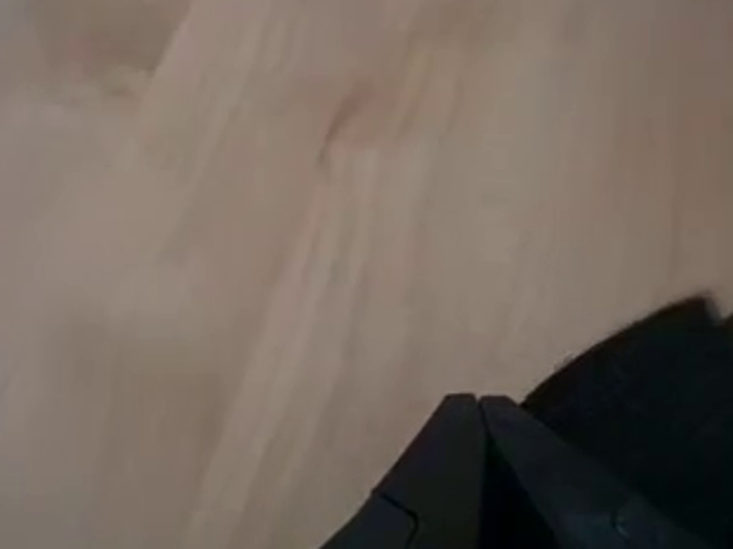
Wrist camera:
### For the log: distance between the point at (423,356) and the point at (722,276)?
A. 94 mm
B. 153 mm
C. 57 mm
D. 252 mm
C

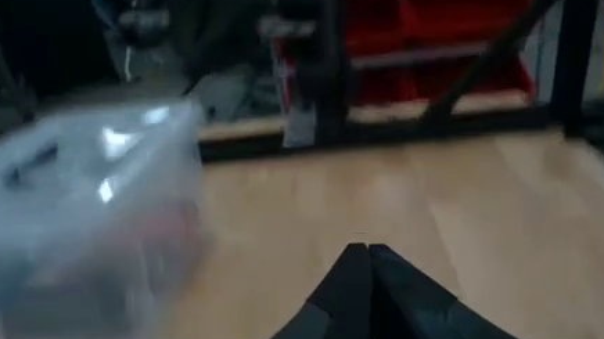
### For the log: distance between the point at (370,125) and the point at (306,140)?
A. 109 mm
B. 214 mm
A

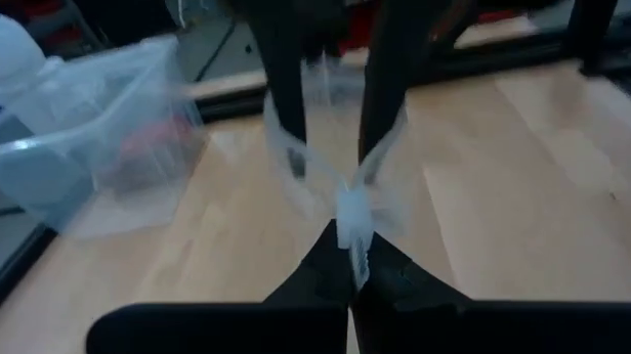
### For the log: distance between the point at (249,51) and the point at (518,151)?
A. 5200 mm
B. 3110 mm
B

